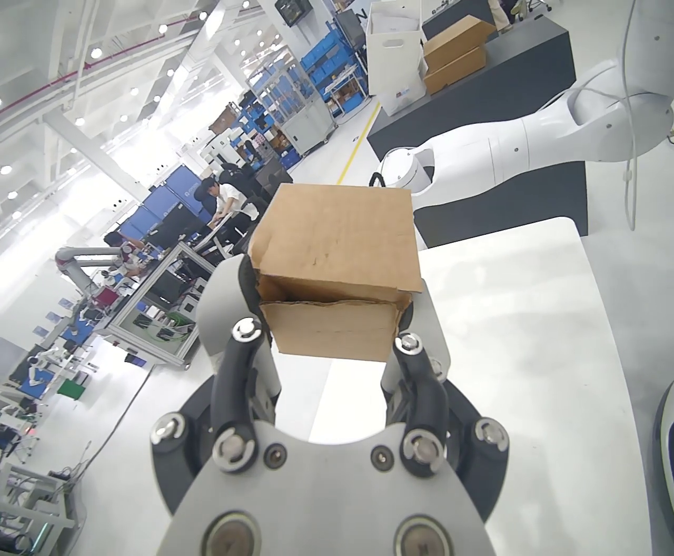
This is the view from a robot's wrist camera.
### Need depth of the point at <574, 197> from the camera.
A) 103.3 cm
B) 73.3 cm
A

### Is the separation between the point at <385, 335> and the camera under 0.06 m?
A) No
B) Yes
A

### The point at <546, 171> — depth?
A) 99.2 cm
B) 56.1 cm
A

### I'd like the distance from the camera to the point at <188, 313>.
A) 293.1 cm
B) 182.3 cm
A

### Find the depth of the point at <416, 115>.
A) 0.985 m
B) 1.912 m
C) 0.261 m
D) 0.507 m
A

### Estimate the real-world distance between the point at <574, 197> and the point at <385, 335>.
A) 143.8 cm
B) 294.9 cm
A

